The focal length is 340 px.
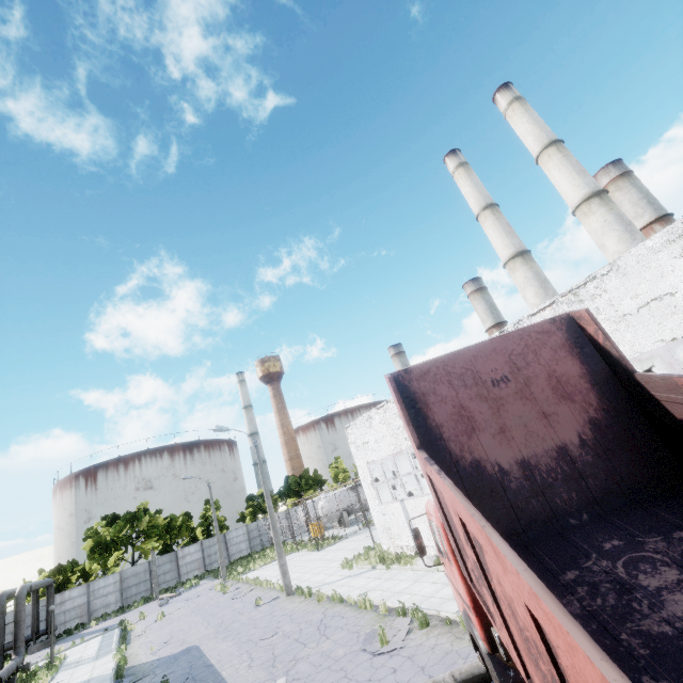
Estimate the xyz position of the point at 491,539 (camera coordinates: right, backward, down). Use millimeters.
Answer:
(1010, -2301, 1334)

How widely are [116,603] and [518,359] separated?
5081 centimetres

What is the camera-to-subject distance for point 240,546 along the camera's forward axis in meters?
45.2

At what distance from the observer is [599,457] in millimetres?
4414

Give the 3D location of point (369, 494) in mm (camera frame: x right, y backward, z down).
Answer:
(1780, -21500, 9641)

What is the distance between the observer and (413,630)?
34.2 ft

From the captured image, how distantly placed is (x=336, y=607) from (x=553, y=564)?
1448cm

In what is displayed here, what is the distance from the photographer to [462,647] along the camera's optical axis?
8.69m

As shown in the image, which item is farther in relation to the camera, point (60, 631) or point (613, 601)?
point (60, 631)

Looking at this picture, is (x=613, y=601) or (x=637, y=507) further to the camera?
(x=637, y=507)

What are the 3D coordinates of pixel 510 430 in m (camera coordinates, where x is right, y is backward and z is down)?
(2.32, -4.68, 1.22)

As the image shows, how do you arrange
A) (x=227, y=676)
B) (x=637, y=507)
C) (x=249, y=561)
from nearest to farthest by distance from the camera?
1. (x=637, y=507)
2. (x=227, y=676)
3. (x=249, y=561)

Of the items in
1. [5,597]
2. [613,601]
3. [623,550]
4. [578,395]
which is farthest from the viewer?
[5,597]

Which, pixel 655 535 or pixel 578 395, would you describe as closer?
pixel 655 535

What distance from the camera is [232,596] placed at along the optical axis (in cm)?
2444

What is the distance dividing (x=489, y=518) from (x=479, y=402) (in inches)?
57.9

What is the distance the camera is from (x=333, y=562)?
2353 centimetres

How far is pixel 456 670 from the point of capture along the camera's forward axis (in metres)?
7.29

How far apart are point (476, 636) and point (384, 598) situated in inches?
405

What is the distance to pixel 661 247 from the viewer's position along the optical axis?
948 cm

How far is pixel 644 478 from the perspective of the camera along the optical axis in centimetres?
425

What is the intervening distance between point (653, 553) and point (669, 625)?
0.86m

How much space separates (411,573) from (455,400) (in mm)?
14607
